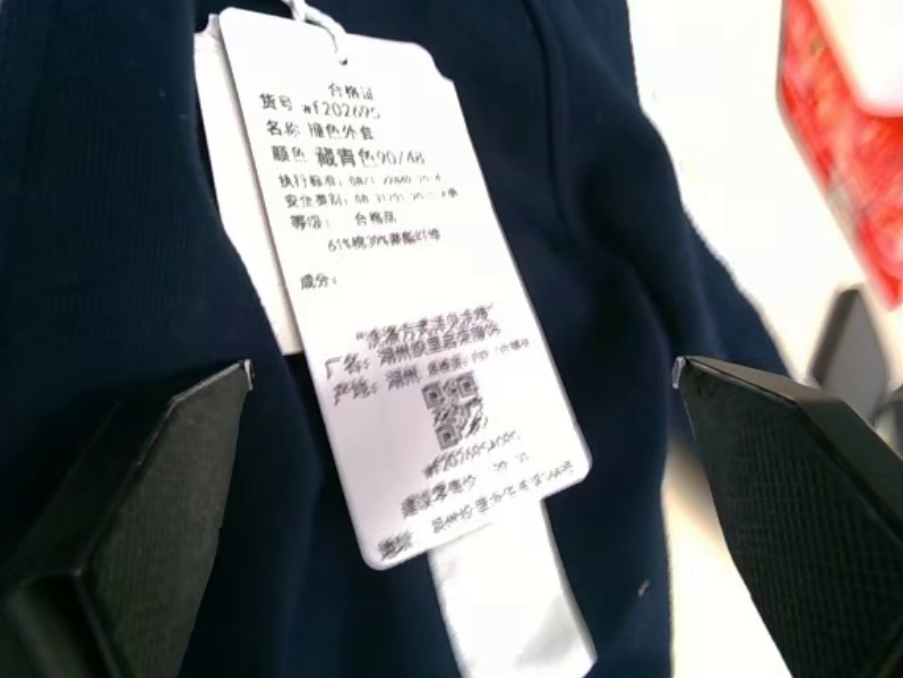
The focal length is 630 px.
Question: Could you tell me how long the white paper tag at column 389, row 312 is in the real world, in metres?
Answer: 0.102 m

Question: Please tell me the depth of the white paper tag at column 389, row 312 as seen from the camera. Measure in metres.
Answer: 0.126 m

